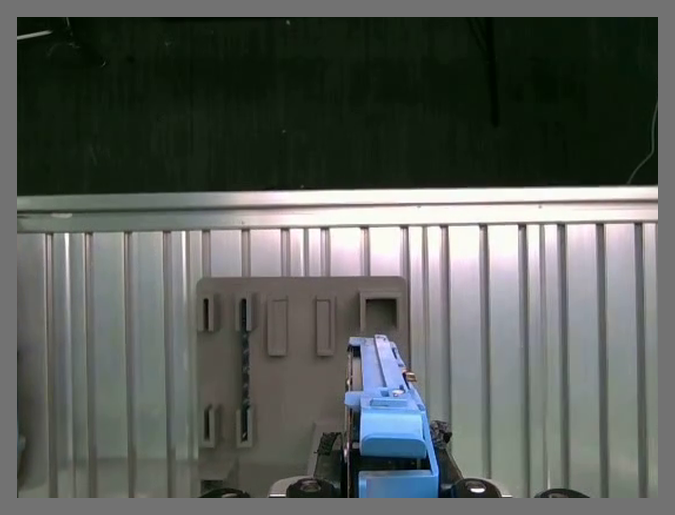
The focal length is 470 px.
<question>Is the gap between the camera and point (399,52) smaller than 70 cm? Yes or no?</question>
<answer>No</answer>
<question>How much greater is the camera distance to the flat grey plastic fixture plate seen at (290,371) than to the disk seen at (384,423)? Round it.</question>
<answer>32 cm</answer>
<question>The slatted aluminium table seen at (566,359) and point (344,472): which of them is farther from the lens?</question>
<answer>The slatted aluminium table seen at (566,359)</answer>
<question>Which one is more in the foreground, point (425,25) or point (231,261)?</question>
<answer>Point (231,261)</answer>
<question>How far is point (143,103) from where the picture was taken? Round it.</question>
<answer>131 cm</answer>
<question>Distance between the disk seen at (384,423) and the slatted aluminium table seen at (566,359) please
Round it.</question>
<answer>40 cm</answer>
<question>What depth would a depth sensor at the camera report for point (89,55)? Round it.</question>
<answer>127 cm</answer>
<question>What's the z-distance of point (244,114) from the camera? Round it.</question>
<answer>130 cm</answer>
